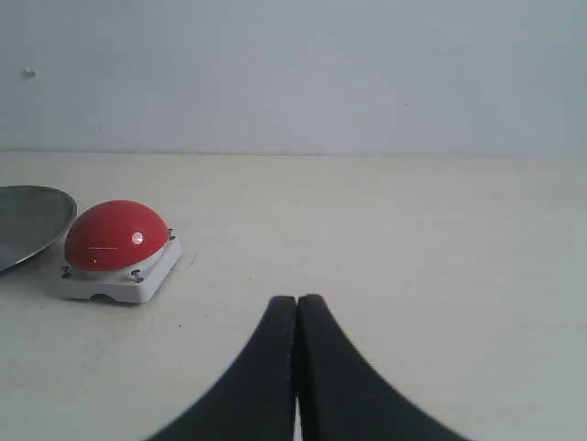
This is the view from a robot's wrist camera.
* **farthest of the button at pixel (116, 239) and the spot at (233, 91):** spot at (233, 91)
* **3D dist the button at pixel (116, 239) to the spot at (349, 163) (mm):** 375
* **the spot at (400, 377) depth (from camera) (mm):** 336
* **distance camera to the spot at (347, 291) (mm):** 420
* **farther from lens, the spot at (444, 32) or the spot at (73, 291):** spot at (444, 32)
